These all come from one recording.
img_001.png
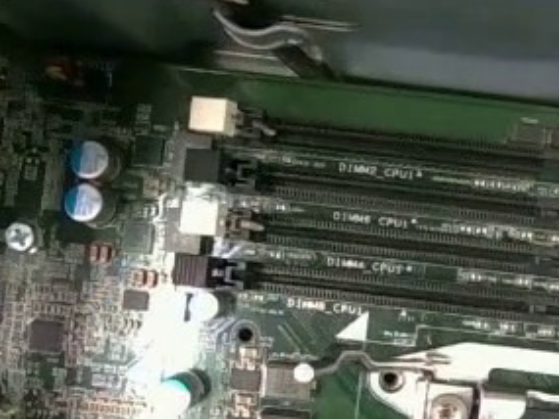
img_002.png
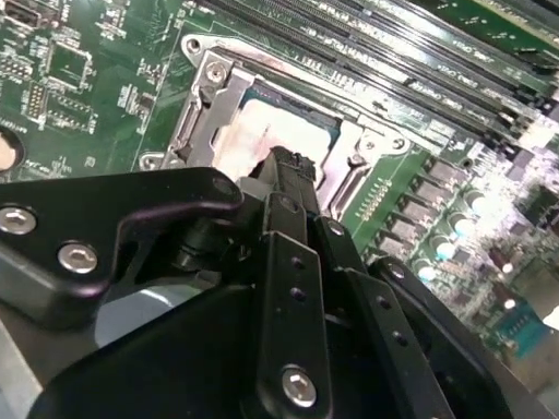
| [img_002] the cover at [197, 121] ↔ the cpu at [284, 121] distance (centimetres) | 3.6 |
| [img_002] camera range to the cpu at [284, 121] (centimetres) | 17.5 |
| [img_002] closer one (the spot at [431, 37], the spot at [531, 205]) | spot at [431, 37] |
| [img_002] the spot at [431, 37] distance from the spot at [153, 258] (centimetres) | 13.3 |
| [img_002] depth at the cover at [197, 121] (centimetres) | 17.7 |
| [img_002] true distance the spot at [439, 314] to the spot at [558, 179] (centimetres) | 12.5 |
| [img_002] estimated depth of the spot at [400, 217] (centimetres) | 19.9 |
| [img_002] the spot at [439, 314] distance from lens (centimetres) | 10.9 |
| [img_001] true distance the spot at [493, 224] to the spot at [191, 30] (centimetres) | 7.3 |
